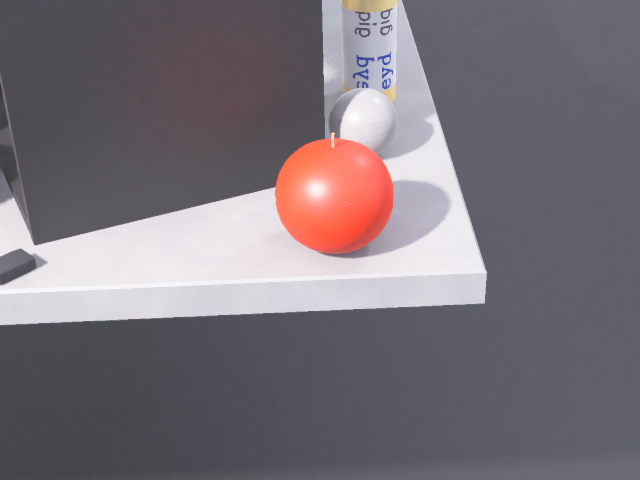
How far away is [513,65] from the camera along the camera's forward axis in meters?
2.604

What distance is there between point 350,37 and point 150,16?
0.249 metres

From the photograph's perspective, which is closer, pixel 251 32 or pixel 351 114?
pixel 251 32

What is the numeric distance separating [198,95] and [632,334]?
111.3cm

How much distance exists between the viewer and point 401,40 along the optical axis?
43.30 inches

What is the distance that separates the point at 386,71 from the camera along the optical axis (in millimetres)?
952

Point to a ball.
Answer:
(364, 119)

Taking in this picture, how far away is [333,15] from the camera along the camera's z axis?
1.165m

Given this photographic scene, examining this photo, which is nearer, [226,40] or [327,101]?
[226,40]

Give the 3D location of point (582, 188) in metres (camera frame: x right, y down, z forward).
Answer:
(0.510, -0.100, 2.090)

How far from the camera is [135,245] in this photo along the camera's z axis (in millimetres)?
779

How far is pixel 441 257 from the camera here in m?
0.756

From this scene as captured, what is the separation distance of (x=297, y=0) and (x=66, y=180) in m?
0.210

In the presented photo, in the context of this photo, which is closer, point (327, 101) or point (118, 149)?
point (118, 149)

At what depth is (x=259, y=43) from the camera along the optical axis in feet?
2.560

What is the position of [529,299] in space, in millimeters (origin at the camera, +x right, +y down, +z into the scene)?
(347, 98, 1782)

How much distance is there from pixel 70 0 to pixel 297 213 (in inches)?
8.06

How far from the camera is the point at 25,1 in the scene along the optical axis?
0.694 metres
